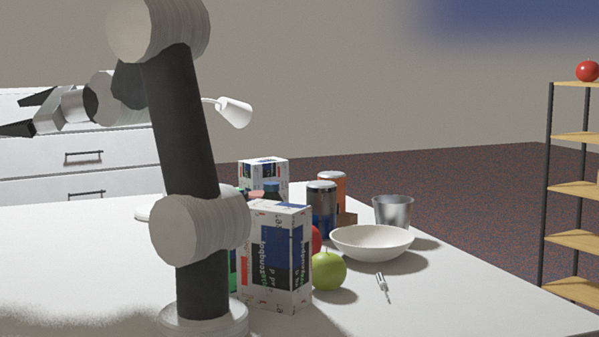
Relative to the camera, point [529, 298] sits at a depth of 3.6 feet.
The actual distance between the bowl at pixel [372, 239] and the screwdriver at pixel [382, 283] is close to 0.8 feet.
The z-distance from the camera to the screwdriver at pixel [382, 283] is 3.8 feet.
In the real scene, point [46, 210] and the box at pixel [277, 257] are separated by 3.0 feet, point to point.
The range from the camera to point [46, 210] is 5.7 feet.
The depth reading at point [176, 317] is 3.1 feet.
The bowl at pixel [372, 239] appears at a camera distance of 4.6 feet.
